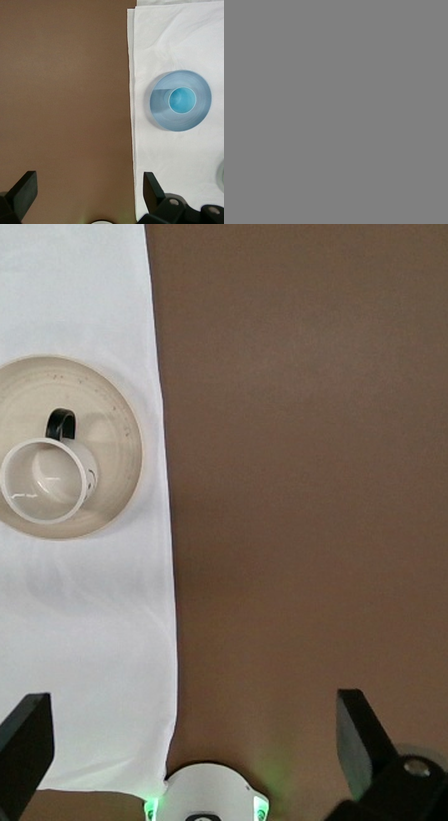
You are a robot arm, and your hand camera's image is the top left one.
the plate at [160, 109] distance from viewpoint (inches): 23.6
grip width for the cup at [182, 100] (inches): 3.5
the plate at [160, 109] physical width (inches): 7.8
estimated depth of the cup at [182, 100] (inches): 22.5
